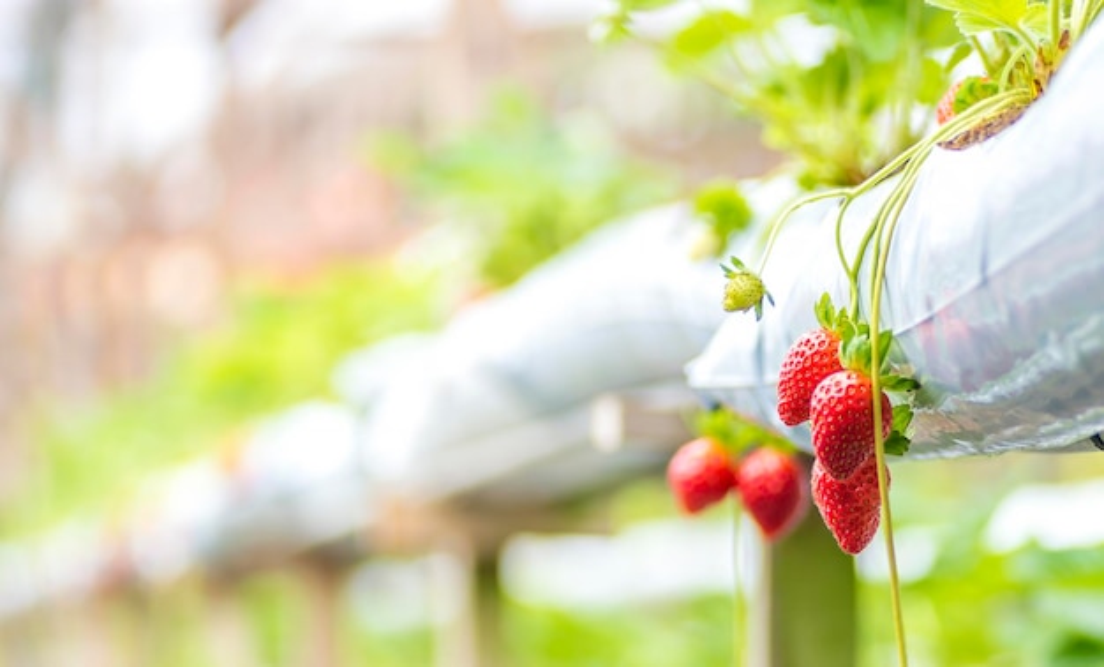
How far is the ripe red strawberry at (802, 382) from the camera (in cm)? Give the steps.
Edge pixels: (835, 334), (778, 418)
Actual span ≈ 2.8 cm
Span in the image = √((835 - 778)² + (418 - 334)²) = 102 px
Focal length ≈ 3250 px
Distance = focal length × actual span / span in the image = 3250 × 2.8 / 102 = 89.2 cm
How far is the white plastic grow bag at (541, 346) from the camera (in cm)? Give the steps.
Edge pixels: (365, 464), (713, 265)
Actual span ≈ 20.6 cm
Span in the image = √((713 - 365)² + (464 - 265)²) = 401 px
Distance = focal length × actual span / span in the image = 3250 × 20.6 / 401 = 167.0 cm
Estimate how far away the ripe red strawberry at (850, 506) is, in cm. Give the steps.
Edge pixels: (860, 467), (860, 553)
Actual span ≈ 2.4 cm
Span in the image = 553 - 467 = 86 px
Distance = focal length × actual span / span in the image = 3250 × 2.4 / 86 = 90.7 cm
